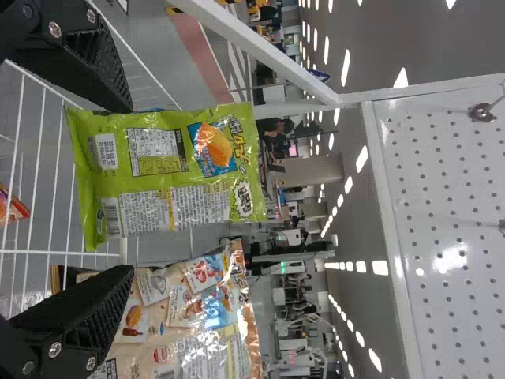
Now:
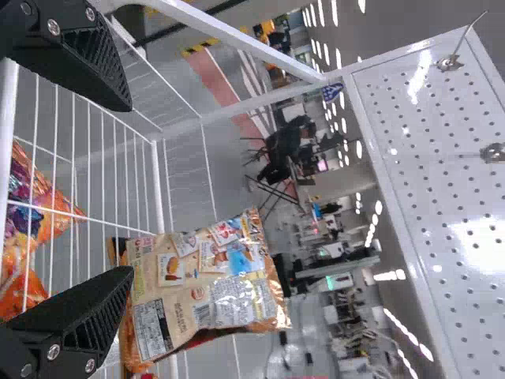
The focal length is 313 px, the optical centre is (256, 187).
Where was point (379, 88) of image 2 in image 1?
[400, 126]
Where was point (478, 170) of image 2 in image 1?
[494, 243]
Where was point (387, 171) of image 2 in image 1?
[395, 226]
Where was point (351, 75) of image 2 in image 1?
[371, 103]
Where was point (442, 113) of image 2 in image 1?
[465, 170]
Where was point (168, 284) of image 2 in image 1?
[126, 341]
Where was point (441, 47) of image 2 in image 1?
[474, 92]
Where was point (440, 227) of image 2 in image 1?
[444, 301]
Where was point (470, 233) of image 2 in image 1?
[475, 312]
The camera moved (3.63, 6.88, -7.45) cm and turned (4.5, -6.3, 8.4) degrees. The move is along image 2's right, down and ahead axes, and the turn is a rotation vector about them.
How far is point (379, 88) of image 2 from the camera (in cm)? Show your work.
In image 1: (400, 126)
Lens distortion: small
With the camera's turn undone = (400, 126) rotated by (-4.5, 6.3, -8.4) degrees = (432, 125)
Parallax in x = 432 - 379 = 53 px
Pixels from centre = 432 - 256 = 176 px
Depth = (focal length * move right - pixels from centre * move ahead) / parallax = (313 * 3.63 - 176 * (-7.45)) / 53 = (1136.19 - (-1311.2)) / 53 = 2447.39 / 53 = 46.2 cm
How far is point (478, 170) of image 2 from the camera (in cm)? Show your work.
In image 1: (494, 243)
Lens distortion: small
With the camera's turn undone = (494, 243) rotated by (-4.5, 6.3, -8.4) degrees = (566, 233)
Parallax in x = 566 - 478 = 88 px
Pixels from centre = 566 - 256 = 310 px
Depth = (focal length * move right - pixels from centre * move ahead) / parallax = (313 * 3.63 - 310 * (-7.45)) / 88 = (1136.19 - (-2309.5)) / 88 = 3445.69 / 88 = 39.2 cm
